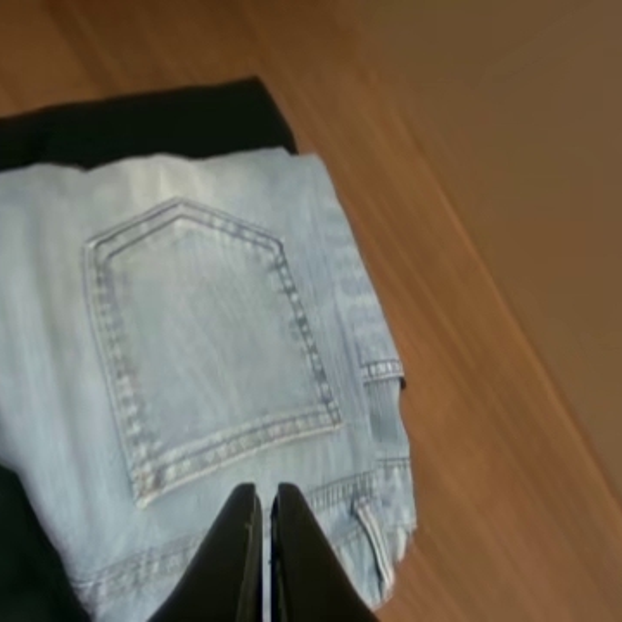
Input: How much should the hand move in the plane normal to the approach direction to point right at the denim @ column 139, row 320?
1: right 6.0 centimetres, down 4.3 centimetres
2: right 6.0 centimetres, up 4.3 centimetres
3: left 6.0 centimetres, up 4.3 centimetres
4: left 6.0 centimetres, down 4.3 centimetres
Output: 4
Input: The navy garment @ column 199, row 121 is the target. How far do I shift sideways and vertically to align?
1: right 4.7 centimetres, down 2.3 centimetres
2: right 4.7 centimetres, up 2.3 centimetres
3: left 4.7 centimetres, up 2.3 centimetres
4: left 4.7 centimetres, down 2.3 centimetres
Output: 3
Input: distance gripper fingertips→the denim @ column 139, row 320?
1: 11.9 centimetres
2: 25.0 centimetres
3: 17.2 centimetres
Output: 3
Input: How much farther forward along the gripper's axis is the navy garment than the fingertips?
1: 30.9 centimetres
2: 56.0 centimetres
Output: 1
